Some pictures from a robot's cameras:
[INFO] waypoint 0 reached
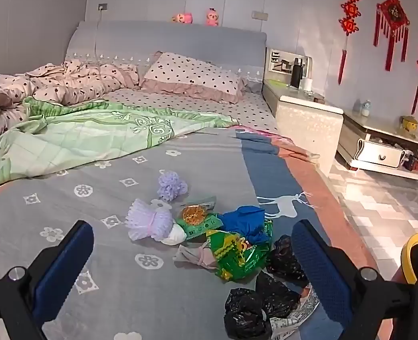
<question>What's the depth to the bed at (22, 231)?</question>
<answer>Approx. 342 mm.</answer>
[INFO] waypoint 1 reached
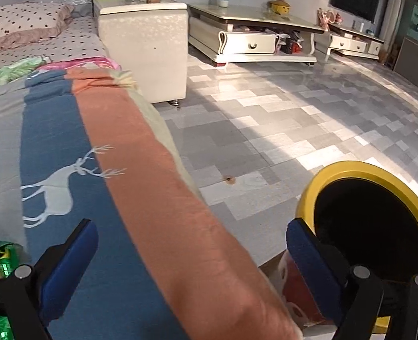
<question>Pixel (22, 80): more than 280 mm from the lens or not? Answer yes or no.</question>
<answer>Yes.</answer>
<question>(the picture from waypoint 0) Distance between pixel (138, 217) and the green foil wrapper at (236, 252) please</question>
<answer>Approx. 172 mm.</answer>
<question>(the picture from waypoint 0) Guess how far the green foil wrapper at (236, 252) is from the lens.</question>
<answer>Approx. 351 mm.</answer>
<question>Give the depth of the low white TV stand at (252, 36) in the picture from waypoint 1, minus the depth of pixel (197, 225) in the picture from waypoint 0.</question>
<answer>1396 mm.</answer>
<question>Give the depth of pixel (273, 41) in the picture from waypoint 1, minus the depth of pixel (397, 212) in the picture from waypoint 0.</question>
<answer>479 mm.</answer>
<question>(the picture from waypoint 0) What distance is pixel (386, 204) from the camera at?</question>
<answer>Approx. 1572 mm.</answer>
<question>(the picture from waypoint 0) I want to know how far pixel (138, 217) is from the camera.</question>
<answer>Approx. 400 mm.</answer>
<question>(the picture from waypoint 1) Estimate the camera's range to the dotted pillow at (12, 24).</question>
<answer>Approx. 909 mm.</answer>
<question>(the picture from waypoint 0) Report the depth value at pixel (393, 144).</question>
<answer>Approx. 1945 mm.</answer>
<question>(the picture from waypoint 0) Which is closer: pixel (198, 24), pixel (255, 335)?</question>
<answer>Pixel (255, 335).</answer>
